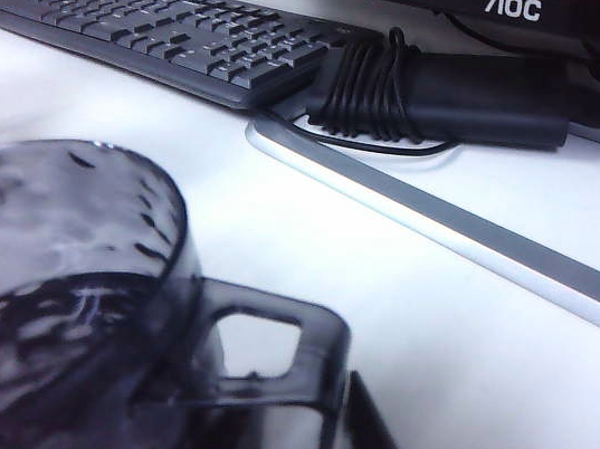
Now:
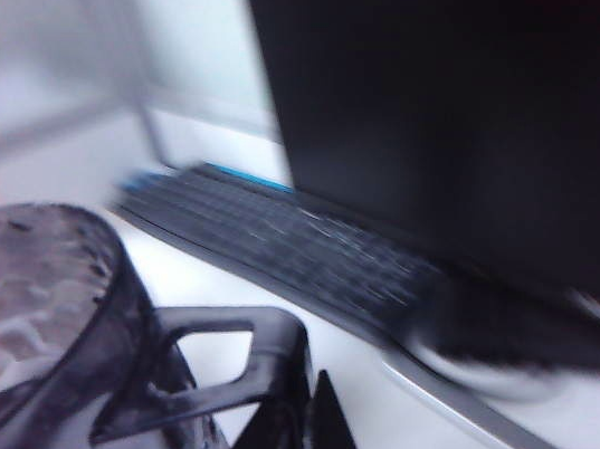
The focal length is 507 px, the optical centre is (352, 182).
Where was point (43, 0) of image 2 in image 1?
out of view
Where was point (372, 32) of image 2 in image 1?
out of view
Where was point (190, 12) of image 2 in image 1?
out of view
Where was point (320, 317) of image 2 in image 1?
[186, 96]
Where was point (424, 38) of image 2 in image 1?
out of view
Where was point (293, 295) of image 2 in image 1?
[152, 66]
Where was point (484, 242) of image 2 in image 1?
out of view
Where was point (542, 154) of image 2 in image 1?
out of view
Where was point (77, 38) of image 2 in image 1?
out of view
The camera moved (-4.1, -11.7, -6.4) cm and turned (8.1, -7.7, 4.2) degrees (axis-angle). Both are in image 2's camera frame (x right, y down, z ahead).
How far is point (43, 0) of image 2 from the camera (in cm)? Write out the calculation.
Match in image 1: out of view, so can't triangulate
Estimated depth ≈ 64.6 cm
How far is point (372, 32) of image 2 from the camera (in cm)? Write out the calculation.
Match in image 1: out of view, so can't triangulate
Estimated depth ≈ 29.9 cm
